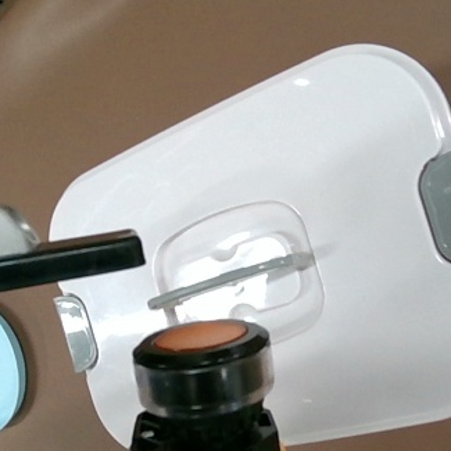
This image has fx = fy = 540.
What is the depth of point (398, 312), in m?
0.328
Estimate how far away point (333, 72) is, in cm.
32.7
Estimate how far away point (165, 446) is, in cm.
13.0
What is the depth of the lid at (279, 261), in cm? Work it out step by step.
Real size: about 23.7 cm
Edge pixels: (249, 90), (311, 440)
Apparent size = sqrt((311 - 249)^2 + (440 - 90)^2) = 355 px
Depth = focal length * real size / apparent size = 540 * 23.7 / 355 = 36.1 cm
